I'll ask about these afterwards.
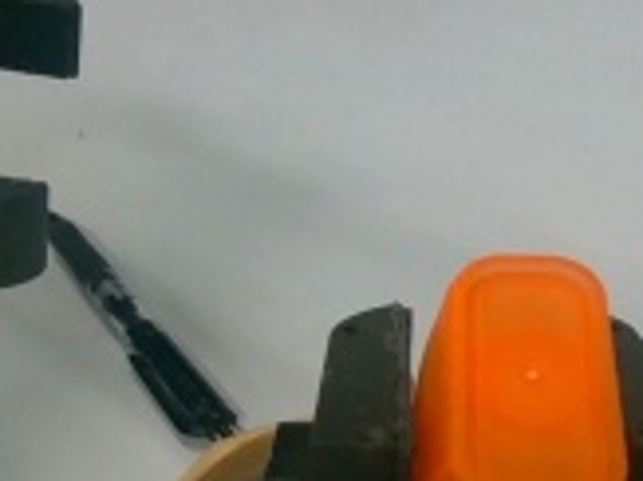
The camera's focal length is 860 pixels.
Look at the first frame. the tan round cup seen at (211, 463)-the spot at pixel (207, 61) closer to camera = tan round cup seen at (211, 463)
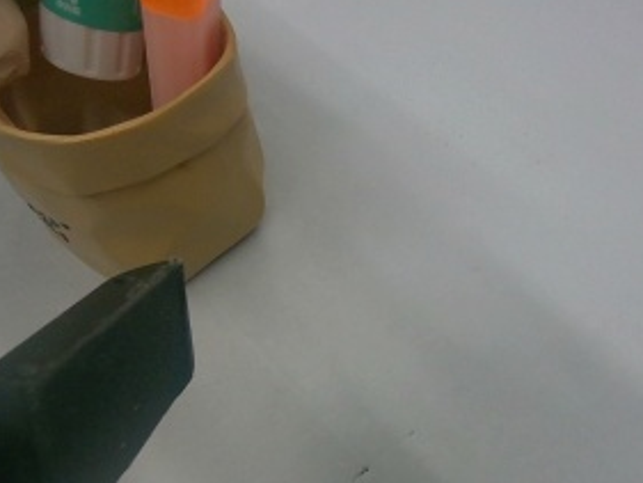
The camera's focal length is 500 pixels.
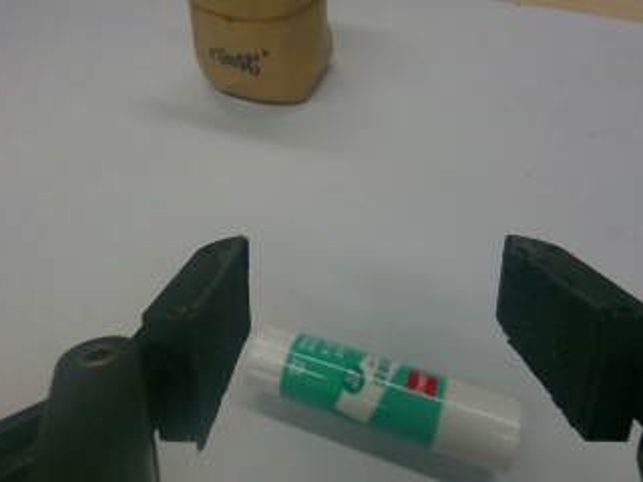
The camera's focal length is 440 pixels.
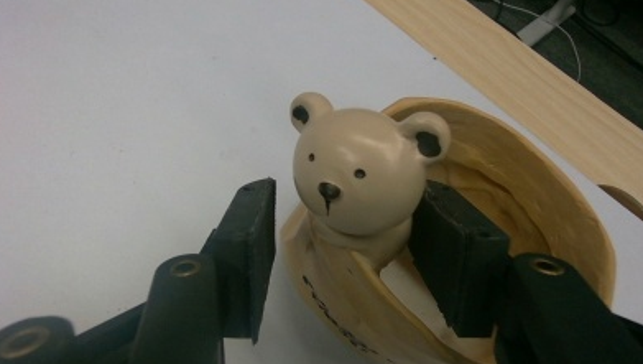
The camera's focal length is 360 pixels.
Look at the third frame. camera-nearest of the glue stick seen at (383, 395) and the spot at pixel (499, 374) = glue stick seen at (383, 395)
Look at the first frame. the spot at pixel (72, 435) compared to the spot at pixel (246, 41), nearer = spot at pixel (72, 435)
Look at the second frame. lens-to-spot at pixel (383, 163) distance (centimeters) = 21.0
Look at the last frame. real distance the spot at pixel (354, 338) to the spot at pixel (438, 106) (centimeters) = 6.7
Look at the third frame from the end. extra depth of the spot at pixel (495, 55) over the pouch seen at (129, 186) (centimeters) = 11.8
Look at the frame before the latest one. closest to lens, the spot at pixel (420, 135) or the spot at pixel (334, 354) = spot at pixel (334, 354)
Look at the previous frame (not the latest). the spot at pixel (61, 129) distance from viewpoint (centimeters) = 28.0
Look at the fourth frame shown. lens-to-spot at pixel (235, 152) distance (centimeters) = 17.6
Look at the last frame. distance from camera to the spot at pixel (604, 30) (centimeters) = 132.2
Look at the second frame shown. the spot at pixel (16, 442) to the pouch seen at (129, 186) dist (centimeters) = 8.1
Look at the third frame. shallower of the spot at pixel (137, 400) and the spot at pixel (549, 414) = spot at pixel (137, 400)
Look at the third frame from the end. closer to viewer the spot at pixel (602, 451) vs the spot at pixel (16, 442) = spot at pixel (16, 442)
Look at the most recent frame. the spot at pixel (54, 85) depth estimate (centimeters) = 17.8
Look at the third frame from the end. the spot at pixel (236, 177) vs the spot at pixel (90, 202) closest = spot at pixel (90, 202)
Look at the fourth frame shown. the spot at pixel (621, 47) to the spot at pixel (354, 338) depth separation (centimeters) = 119.9
